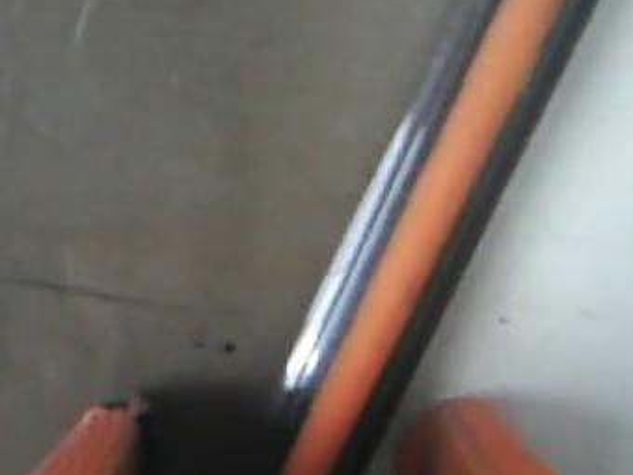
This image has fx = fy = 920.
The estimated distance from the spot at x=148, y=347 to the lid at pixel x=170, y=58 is 0.04 metres.
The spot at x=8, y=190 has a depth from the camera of 0.12 metres.
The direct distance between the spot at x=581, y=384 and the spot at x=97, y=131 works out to 0.07 metres.
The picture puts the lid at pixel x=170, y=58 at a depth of 0.11 metres.
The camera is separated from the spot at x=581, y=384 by 0.12 metres.
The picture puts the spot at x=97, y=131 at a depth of 0.11 metres.
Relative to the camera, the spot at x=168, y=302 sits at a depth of 0.12 metres.
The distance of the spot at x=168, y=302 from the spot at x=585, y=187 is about 0.06 metres.
